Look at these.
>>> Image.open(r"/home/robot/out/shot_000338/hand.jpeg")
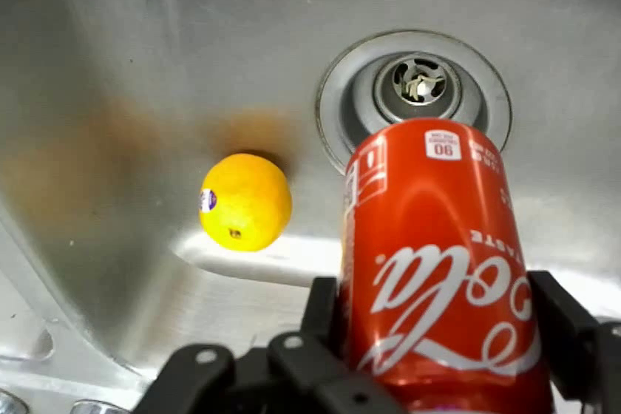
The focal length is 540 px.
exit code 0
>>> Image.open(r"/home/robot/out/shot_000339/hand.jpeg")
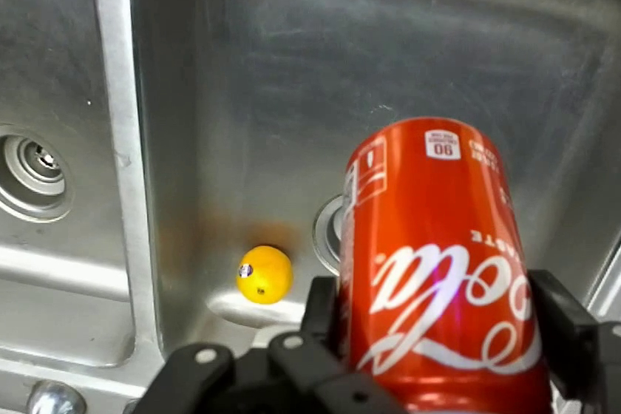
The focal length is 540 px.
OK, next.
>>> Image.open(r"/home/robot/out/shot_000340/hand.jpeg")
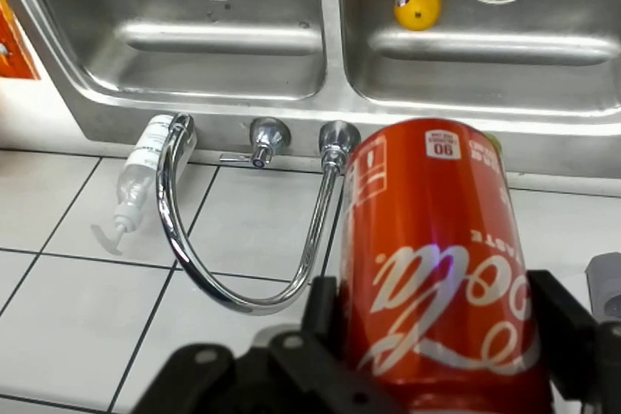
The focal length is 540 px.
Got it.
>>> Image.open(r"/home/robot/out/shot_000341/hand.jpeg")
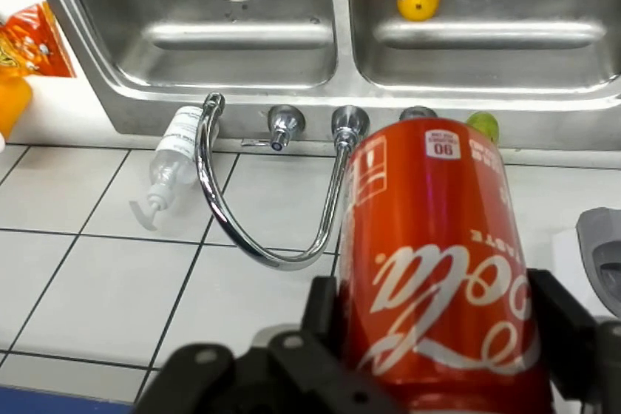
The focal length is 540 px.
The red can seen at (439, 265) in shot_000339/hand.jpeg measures 5.1 cm across.
